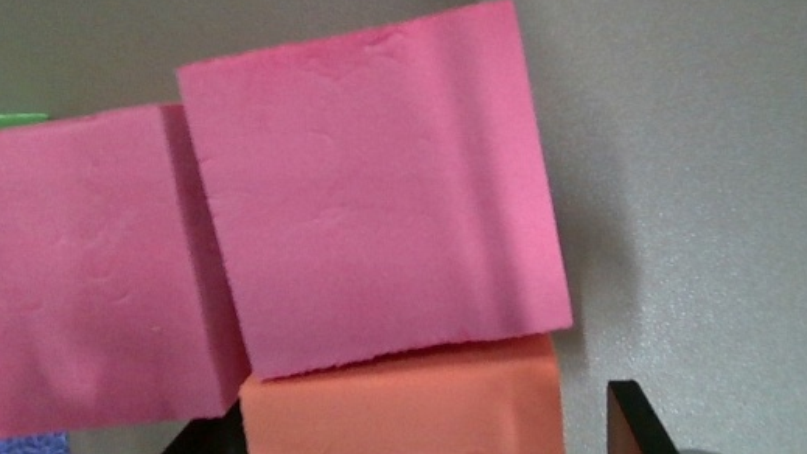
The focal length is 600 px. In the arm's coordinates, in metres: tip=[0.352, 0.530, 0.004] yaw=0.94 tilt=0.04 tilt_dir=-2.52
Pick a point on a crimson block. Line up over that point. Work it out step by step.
Crimson block: at (377, 207)
Spot straight below the gripper: (432, 390)
Error right in the picture ≈ -0.004 m
Error up in the picture ≈ 0.059 m
Picture right, in the arm's axes = (cos(yaw), sin(yaw)) = (cos(0.94), sin(0.94)) = (0.590, 0.808)
Picture up, in the arm's axes = (-sin(yaw), cos(yaw)) = (-0.808, 0.590)
Move = error right × picture right + error up × picture up = -0.004 × (0.590, 0.808) + 0.059 × (-0.808, 0.590) = (-0.050, 0.032) m
New position = tip + move = (0.352, 0.530) + (-0.050, 0.032) = (0.302, 0.562) m
Length of the move = √((-0.050)² + 0.032²) = 0.059 m
Lined up already (within 0.02 m)? 0.059 ≥ 0.02, so no
